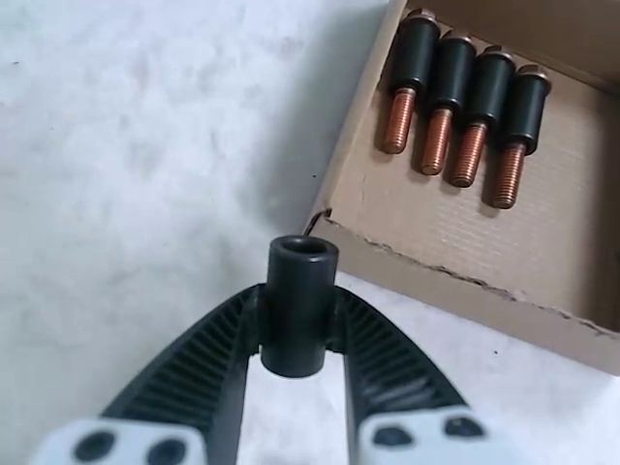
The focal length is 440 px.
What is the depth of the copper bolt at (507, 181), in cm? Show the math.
Real span ≈ 3.1 cm
Endpoints: (502, 209), (515, 143)
Span in the image = √((515 - 502)² + (209 - 143)²) = 67 px
Distance from the camera = focal length × real span / span in the image = 440 × 3.1 / 67 = 20.4 cm
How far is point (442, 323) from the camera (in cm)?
18.0
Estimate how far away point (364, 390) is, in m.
0.09
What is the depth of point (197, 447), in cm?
7.0
